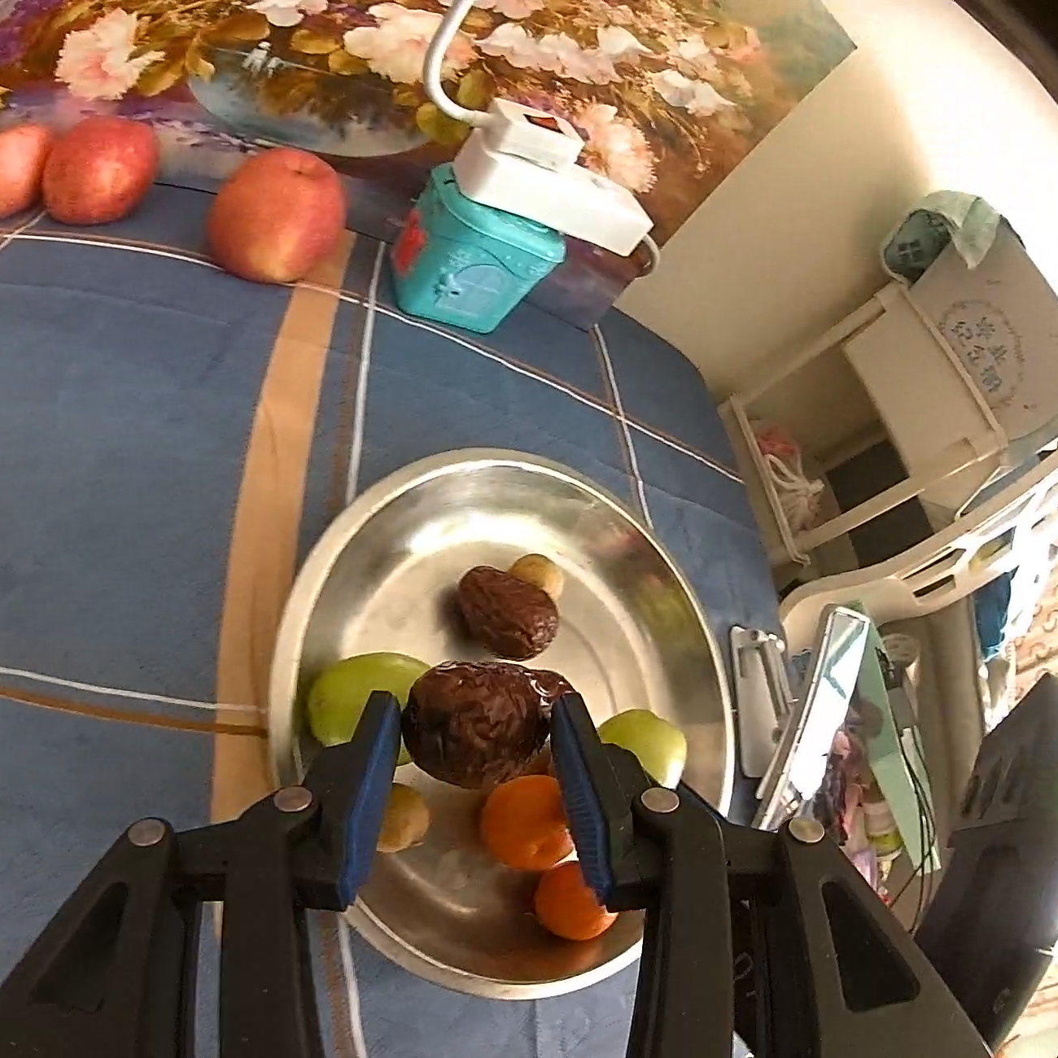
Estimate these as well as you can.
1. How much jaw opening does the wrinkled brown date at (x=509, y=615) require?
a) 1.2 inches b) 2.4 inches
a
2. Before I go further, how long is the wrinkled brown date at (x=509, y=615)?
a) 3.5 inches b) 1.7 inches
b
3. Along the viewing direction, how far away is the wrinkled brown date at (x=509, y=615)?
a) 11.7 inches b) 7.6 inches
b
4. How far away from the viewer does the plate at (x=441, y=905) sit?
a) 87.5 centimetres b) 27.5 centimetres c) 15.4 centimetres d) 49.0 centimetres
c
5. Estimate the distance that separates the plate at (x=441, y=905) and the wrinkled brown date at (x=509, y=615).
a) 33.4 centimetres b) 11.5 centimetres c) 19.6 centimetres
b
